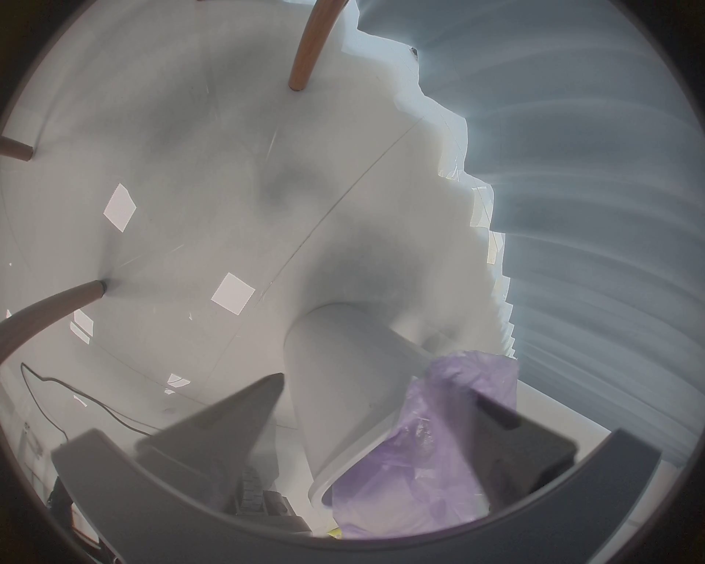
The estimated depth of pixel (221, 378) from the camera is 27.7 centimeters.
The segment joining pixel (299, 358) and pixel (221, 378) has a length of 18.5 centimeters.
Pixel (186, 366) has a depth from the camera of 24.2 centimeters.
